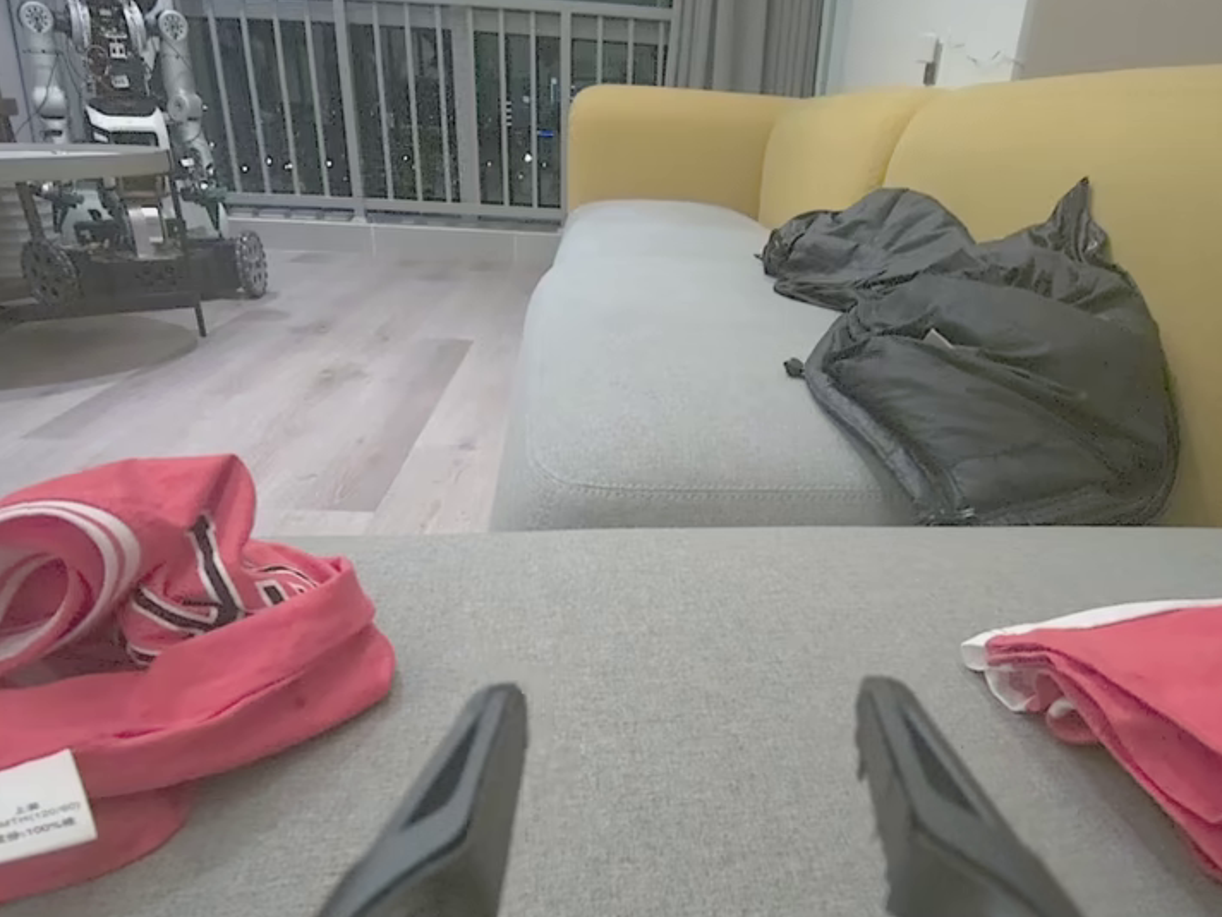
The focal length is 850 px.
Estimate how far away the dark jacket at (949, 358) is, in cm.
72.9
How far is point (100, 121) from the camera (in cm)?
224.8
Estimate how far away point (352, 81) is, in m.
3.31
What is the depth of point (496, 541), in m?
0.47
